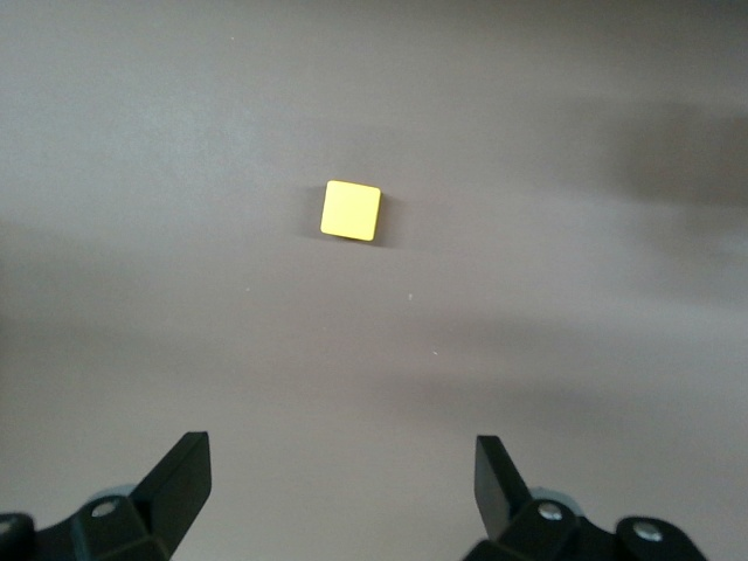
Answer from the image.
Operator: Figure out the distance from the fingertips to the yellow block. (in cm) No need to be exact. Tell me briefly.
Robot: The gap from the gripper tips to the yellow block is around 29 cm.
